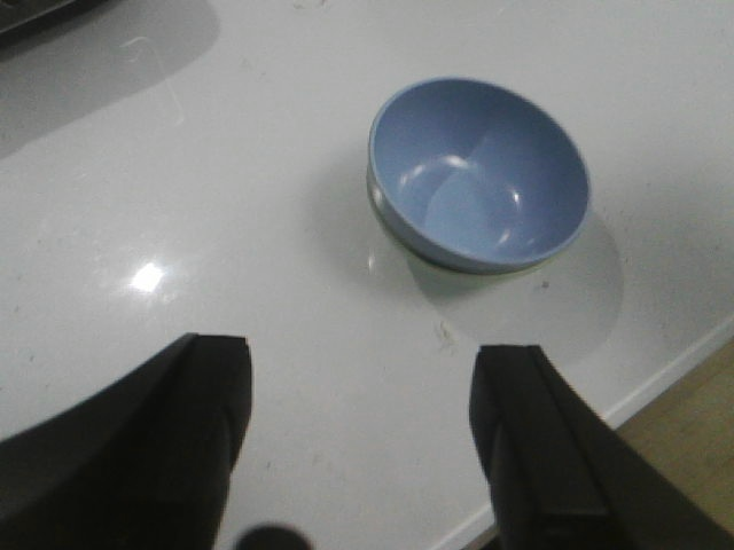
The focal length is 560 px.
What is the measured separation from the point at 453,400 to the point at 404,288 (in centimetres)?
7.7

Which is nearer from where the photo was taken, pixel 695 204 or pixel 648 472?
pixel 648 472

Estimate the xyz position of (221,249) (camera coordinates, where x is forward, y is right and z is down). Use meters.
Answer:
(0.380, -0.099, 0.000)

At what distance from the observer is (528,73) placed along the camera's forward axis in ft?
1.462

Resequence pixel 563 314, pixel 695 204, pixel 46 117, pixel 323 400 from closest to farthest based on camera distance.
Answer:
pixel 323 400 → pixel 563 314 → pixel 695 204 → pixel 46 117

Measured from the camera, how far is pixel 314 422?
33.0 cm

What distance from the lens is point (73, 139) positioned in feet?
1.389

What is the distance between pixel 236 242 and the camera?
38.2cm

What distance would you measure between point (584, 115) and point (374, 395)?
0.263 m

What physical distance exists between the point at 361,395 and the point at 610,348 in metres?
0.155

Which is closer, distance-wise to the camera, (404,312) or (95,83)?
(404,312)

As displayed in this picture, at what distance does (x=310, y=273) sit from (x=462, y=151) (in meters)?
0.133

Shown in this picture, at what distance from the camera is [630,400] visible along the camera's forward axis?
1.095 ft

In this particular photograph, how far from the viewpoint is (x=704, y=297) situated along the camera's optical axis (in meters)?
0.361

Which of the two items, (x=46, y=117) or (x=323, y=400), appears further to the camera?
(x=46, y=117)

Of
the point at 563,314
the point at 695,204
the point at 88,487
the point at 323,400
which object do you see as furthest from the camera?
the point at 695,204

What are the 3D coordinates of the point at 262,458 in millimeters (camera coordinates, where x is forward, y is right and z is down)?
(322, -60, 119)

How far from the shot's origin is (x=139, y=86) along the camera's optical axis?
0.445 m

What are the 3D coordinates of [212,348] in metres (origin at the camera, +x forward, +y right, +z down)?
(0.108, -0.030, 0.019)

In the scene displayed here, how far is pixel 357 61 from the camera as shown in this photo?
454 mm

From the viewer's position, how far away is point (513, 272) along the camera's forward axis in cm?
31.7

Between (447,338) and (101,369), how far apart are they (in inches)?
8.39

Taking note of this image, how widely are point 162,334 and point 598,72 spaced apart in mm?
375
